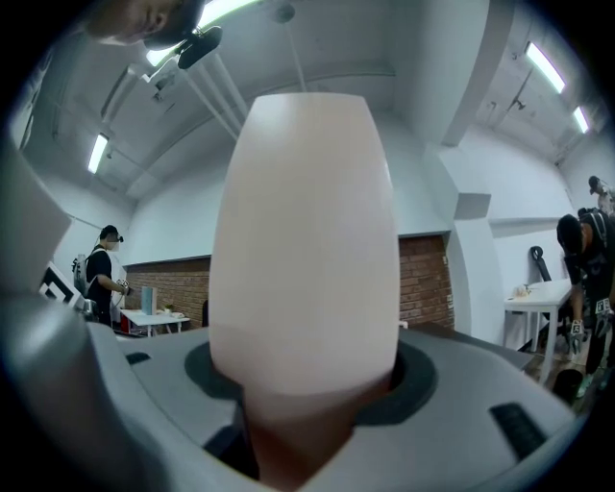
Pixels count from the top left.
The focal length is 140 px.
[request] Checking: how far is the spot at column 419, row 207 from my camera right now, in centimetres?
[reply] 96.8 cm.
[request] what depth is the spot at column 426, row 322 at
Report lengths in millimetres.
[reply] 849 mm.
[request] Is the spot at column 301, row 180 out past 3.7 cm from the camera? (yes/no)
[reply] Yes.
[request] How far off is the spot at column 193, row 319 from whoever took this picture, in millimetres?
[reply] 1249 mm.
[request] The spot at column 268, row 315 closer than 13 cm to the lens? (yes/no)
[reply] Yes.
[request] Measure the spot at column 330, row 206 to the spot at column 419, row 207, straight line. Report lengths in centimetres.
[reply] 128.5 cm.
